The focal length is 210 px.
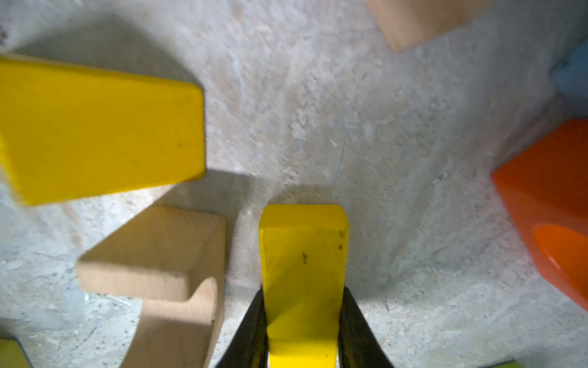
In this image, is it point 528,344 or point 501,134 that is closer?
point 501,134

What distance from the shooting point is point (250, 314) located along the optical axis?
7.6cm

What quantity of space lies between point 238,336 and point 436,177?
85 millimetres

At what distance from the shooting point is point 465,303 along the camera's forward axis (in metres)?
0.099

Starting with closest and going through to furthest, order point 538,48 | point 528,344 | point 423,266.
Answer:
1. point 538,48
2. point 423,266
3. point 528,344

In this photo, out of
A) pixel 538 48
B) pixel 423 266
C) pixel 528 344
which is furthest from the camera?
pixel 528 344

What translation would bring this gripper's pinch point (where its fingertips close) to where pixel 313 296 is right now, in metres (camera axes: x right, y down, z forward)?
(0.005, -0.012, -0.020)

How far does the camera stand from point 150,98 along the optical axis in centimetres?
5.2

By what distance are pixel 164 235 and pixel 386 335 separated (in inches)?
4.47

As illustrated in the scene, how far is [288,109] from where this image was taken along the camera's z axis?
0.065 m

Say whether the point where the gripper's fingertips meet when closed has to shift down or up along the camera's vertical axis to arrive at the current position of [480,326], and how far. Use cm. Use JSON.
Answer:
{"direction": "down", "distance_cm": 1.8}

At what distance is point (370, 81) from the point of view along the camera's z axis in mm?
63

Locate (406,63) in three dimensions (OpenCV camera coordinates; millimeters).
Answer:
(32, -33, 61)

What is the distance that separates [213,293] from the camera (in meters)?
0.079

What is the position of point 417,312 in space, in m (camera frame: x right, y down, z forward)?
(0.059, 0.059, 0.101)

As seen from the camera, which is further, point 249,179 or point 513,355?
point 513,355

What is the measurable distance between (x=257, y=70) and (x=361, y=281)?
0.291 feet

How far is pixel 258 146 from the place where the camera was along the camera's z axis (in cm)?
6.9

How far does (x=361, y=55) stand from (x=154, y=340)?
4.58 inches

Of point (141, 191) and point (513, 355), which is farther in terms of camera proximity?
point (513, 355)

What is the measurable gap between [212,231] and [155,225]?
0.018m

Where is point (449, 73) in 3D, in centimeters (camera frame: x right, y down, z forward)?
(4.6, -3.1, 6.2)

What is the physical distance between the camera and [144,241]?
6.1 cm

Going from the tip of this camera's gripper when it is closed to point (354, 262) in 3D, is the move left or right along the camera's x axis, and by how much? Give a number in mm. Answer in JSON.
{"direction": "right", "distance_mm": 24}

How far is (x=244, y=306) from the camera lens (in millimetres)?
96

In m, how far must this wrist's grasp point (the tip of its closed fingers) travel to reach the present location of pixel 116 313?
0.087

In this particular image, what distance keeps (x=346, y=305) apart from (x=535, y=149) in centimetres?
8.2
